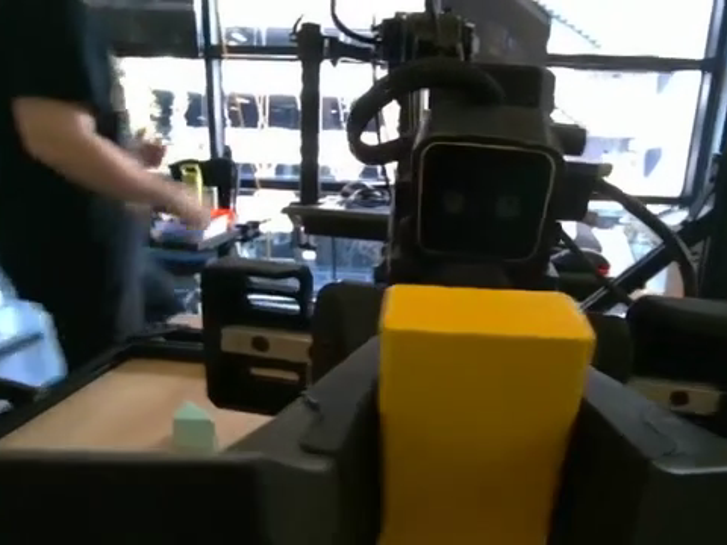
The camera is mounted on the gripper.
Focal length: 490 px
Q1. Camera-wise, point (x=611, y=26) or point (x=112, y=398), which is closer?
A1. point (x=112, y=398)

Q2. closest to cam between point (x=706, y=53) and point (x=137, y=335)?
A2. point (x=137, y=335)

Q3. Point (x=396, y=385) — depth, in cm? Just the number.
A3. 7.3

